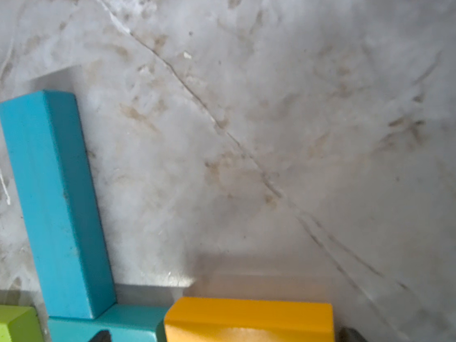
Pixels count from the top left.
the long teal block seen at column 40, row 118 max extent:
3 in
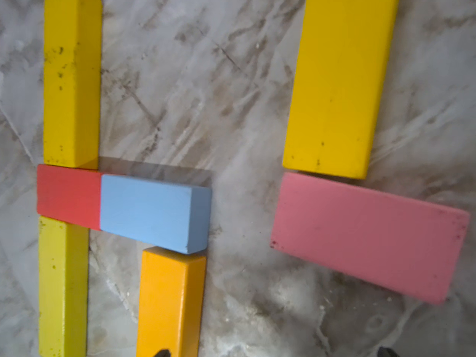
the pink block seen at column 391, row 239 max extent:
2 in
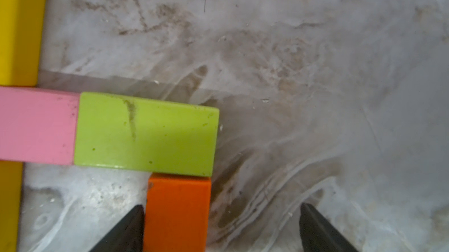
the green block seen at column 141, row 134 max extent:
2 in
